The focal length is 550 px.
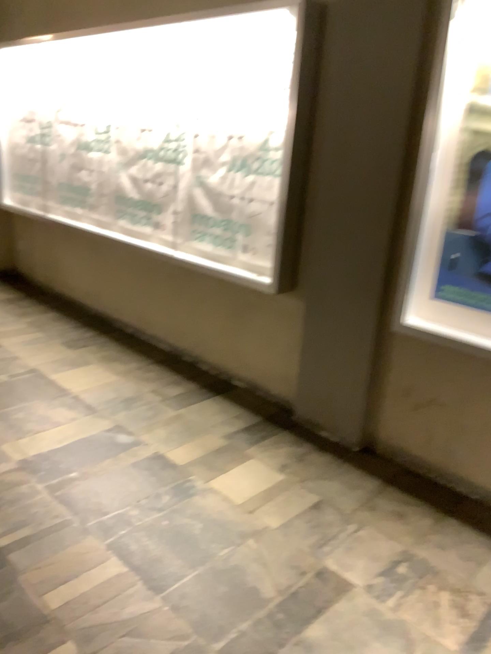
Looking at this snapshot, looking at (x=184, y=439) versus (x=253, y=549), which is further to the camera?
(x=184, y=439)

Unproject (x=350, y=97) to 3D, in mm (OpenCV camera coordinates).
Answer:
(502, -1058, 2607)

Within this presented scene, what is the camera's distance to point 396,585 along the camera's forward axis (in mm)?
2057

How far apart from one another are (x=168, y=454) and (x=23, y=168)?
3405 mm

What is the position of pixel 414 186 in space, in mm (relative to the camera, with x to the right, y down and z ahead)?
(760, -597, 2459)

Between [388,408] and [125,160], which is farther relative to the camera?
[125,160]

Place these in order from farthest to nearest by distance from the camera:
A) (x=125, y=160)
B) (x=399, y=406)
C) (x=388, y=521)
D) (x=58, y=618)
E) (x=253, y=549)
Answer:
(x=125, y=160) → (x=399, y=406) → (x=388, y=521) → (x=253, y=549) → (x=58, y=618)

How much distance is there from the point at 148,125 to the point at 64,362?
68.4 inches

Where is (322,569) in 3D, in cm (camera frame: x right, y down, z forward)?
(30, 96, 210)

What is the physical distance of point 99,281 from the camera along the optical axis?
4535 mm

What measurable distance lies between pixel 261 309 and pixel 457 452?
1.37 metres

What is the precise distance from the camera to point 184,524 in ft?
7.54

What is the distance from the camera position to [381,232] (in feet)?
8.66

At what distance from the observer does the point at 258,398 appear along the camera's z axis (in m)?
3.44

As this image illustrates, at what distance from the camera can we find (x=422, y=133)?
92.7 inches

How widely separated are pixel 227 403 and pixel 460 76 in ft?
7.09

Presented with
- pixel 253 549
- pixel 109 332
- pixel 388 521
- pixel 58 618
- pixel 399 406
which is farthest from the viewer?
pixel 109 332

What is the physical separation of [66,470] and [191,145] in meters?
2.08

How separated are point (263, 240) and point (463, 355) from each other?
4.25ft

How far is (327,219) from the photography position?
9.25 feet

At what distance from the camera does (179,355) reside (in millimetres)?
3949

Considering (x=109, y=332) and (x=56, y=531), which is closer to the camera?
(x=56, y=531)

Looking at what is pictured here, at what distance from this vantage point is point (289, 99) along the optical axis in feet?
9.41
